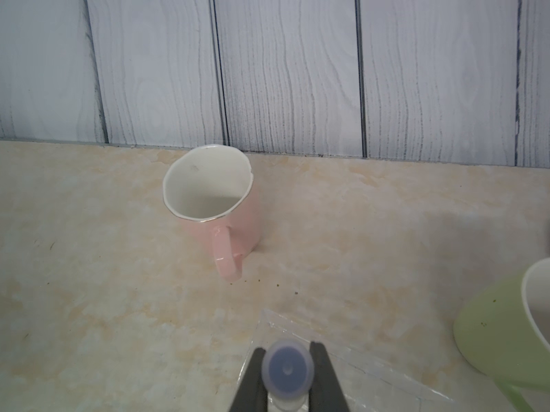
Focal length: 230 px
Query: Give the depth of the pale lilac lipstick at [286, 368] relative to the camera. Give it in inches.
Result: 2.8in.
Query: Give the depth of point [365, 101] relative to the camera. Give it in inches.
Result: 12.5in.
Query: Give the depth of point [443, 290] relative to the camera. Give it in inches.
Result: 9.7in.
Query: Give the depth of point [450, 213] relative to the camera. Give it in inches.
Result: 11.8in.
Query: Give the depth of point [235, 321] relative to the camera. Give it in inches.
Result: 9.7in.
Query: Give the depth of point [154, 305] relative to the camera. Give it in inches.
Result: 10.3in.
